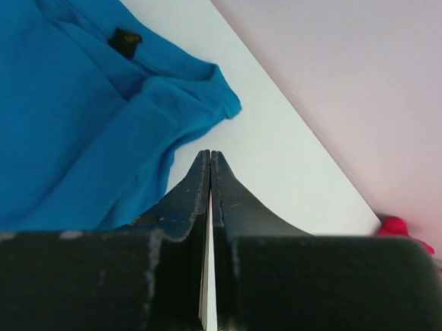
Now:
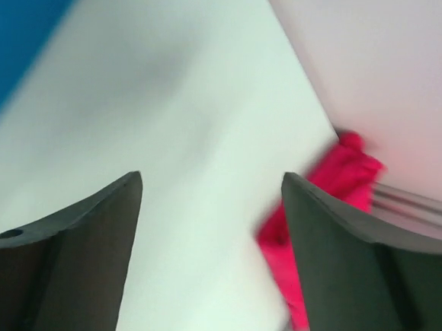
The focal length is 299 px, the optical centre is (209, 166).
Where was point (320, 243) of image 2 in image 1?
on the gripper
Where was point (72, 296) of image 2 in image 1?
on the gripper
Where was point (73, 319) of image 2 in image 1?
on the gripper
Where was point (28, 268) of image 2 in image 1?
on the gripper
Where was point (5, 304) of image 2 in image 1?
on the gripper
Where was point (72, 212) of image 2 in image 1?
on the gripper
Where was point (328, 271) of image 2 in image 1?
on the gripper
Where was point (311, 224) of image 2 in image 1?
on the gripper
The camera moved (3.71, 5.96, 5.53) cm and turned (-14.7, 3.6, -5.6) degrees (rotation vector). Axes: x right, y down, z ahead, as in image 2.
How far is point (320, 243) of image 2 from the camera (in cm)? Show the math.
Same point in image 1: it moves with the camera, so can't triangulate
Estimated depth ≈ 10.5 cm
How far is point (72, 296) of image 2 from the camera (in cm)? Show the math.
Same point in image 1: it moves with the camera, so can't triangulate
Estimated depth ≈ 8.1 cm
